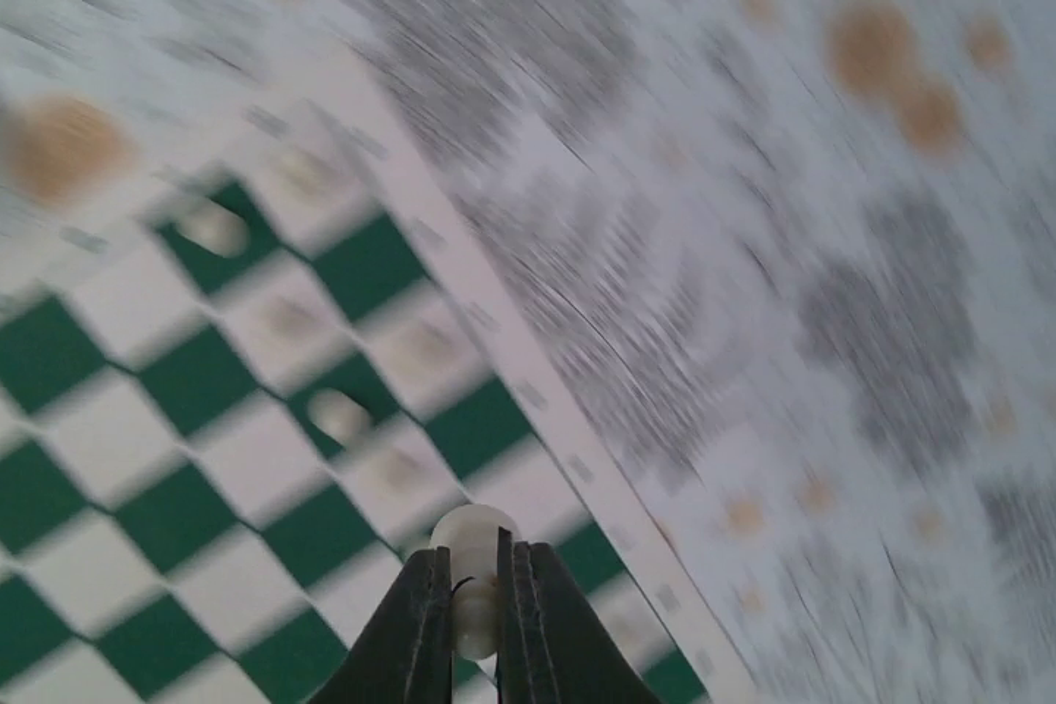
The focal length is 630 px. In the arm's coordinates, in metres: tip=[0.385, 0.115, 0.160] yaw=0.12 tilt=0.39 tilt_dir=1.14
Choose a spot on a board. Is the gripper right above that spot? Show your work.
Board: pixel (129, 543)
Where the gripper would land: (484, 581)
Offset right in the picture: about -0.103 m
Offset up in the picture: about -0.047 m (measured parallel to the ground, though from here the point appears above the landing spot)
Picture right, in the arm's axes = (cos(yaw), sin(yaw)) = (cos(0.12), sin(0.12)) = (0.993, 0.120)
Picture up, in the arm's axes = (-sin(yaw), cos(yaw)) = (-0.120, 0.993)
Move = offset right * picture right + offset up * picture up = -0.103 * (0.993, 0.120) + (-0.047) * (-0.120, 0.993) = (-0.097, -0.059) m
Goal = tip + move = (0.385, 0.115) + (-0.097, -0.059) = (0.288, 0.056) m
Distance to move = sqrt((-0.097)^2 + (-0.059)^2) = 0.114 m
Lined up (within 0.02 m)? 0.114 >= 0.02, so no
